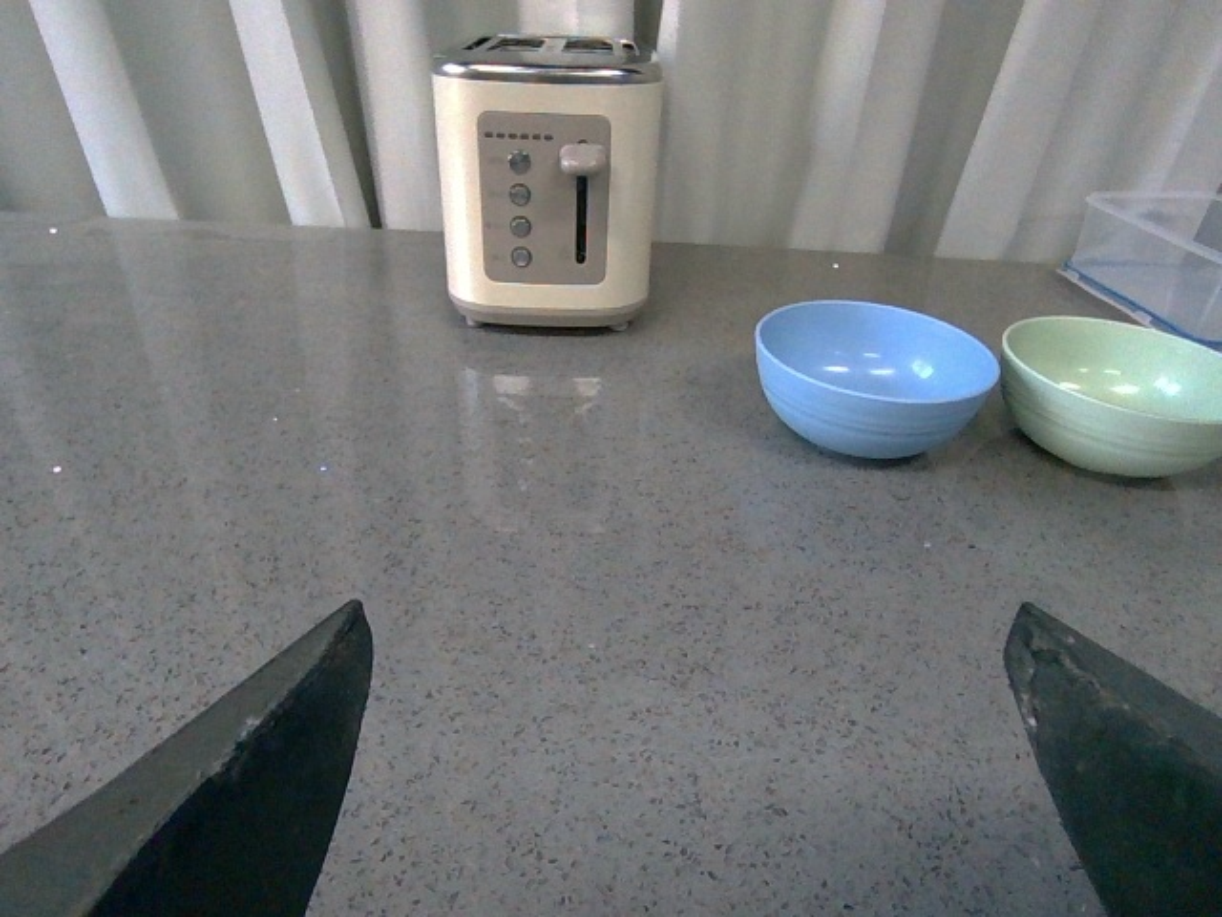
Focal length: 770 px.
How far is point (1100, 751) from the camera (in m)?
0.083
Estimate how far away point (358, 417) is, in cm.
45.6
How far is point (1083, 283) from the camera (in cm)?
69.6
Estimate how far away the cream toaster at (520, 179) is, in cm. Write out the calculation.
Physical size ≈ 14.1 cm
Edge pixels: (441, 177), (653, 183)
Apparent size = sqrt((653 - 441)^2 + (183 - 177)^2) = 212 px
Depth = focal length * physical size / apparent size = 770 * 14.1 / 212 = 51.2 cm
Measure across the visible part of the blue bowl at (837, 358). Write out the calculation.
Physical size ≈ 11.5 cm
Edge pixels: (758, 363), (983, 398)
Apparent size = sqrt((983 - 758)^2 + (398 - 363)^2) = 228 px
